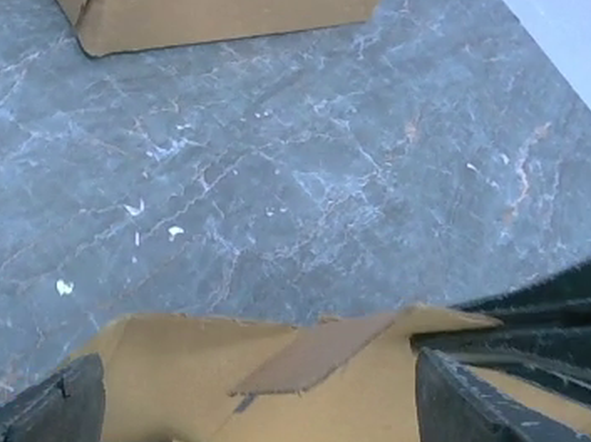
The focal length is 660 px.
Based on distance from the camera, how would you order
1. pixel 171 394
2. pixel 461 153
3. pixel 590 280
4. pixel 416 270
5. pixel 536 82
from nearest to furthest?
pixel 590 280 → pixel 171 394 → pixel 416 270 → pixel 461 153 → pixel 536 82

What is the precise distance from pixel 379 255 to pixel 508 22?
387mm

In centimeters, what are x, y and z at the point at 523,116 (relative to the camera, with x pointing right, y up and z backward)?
(20.3, 9.2, -60.7)

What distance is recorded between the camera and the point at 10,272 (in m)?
0.299

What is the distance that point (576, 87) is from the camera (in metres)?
0.693

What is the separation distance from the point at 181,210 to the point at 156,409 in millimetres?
143

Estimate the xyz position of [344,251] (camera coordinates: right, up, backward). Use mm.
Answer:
(30, -20, -410)

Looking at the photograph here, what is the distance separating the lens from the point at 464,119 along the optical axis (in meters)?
0.557

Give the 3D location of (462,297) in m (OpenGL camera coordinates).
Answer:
(0.111, -0.051, -0.439)

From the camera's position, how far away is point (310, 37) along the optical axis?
0.515 metres

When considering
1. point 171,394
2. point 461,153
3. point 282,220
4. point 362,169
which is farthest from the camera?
point 461,153

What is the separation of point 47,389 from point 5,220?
21.8cm

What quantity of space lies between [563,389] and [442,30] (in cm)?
47.9

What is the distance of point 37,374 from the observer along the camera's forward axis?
0.279m

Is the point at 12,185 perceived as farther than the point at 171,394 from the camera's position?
Yes

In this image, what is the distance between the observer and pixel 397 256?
0.430 metres

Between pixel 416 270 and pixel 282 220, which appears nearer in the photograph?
pixel 282 220

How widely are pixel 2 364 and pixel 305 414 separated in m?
0.133

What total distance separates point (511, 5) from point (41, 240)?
23.03 inches

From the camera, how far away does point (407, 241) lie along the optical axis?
1.452 feet

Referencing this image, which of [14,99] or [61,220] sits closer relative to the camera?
[61,220]

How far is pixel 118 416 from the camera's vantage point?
0.250 meters

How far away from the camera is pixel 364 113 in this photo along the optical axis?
1.625 ft
